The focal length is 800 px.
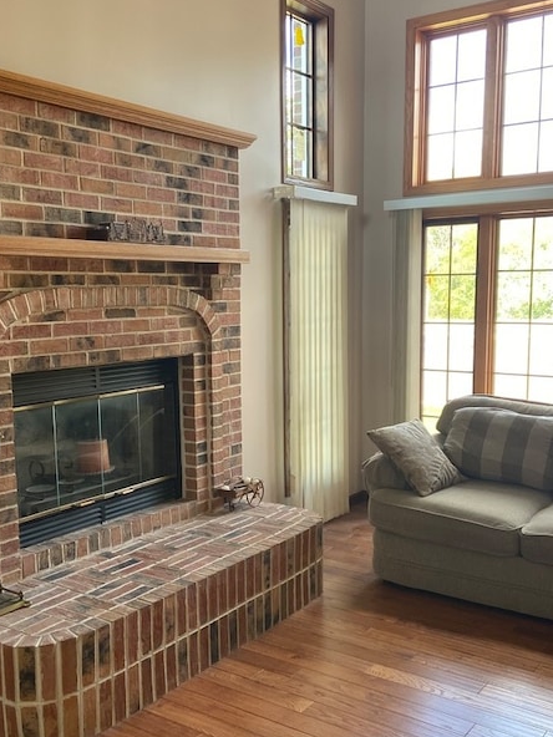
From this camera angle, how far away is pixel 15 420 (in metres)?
3.22

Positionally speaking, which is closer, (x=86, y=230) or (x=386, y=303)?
(x=86, y=230)

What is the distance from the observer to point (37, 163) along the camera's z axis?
10.3 ft

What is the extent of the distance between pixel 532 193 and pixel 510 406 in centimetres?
128

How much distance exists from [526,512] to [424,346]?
181cm

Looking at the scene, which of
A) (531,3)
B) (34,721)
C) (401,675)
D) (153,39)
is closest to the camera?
(34,721)

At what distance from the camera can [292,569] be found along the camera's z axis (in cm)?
376

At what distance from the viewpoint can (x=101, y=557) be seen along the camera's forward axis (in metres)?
3.42

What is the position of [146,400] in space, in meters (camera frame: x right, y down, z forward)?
(-0.64, 0.16, 3.91)

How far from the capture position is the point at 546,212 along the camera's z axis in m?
4.90

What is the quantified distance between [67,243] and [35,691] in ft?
5.28

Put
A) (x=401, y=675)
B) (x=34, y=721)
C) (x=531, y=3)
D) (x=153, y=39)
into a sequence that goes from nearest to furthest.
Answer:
(x=34, y=721)
(x=401, y=675)
(x=153, y=39)
(x=531, y=3)

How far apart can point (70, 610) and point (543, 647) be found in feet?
6.60

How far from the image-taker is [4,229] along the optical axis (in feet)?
9.90

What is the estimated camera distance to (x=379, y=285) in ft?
18.3

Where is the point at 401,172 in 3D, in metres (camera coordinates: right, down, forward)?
(0.83, -1.30, 5.41)

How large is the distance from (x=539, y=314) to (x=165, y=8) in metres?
2.79

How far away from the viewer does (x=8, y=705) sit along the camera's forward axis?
2612 mm

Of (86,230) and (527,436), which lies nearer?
(86,230)

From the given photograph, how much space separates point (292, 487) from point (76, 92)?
253 centimetres

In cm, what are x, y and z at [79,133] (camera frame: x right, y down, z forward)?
(-81, -96, 331)

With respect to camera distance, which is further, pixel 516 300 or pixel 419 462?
pixel 516 300

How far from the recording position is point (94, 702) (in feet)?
9.02
